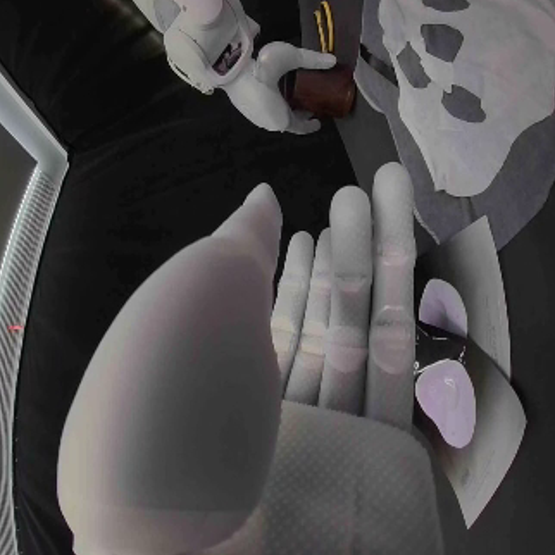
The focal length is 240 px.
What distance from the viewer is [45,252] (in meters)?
0.913

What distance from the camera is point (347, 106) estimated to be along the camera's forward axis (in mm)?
406

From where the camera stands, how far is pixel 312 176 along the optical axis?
0.871 metres

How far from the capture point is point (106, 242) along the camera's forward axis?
2.859ft

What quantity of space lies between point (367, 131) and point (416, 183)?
164 millimetres

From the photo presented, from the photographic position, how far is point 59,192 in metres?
1.035

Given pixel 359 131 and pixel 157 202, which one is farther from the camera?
pixel 157 202

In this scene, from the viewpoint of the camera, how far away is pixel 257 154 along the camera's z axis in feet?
2.982

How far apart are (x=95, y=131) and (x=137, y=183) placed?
65.6 centimetres

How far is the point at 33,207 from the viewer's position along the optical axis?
88.3 cm

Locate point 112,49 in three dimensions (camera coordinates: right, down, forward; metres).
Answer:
(-0.795, -0.987, 0.793)

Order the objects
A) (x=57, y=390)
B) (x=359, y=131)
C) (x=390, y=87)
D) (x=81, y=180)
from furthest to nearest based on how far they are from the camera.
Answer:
(x=81, y=180)
(x=57, y=390)
(x=359, y=131)
(x=390, y=87)

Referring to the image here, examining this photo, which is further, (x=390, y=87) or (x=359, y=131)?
(x=359, y=131)

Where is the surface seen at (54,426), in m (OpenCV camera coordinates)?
(-1.006, 0.565, 0.657)

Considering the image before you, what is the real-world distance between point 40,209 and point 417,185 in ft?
5.824

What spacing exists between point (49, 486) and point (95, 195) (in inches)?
50.08

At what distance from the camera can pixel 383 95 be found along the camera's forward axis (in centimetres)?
28.0

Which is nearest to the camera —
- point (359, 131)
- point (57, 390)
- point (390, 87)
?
point (390, 87)

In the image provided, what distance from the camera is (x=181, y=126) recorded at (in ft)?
3.256

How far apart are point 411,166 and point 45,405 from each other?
57.97 inches

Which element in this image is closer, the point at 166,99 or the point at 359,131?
the point at 359,131

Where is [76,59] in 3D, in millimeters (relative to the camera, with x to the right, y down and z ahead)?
(-1020, -991, 739)

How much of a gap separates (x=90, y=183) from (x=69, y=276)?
455mm
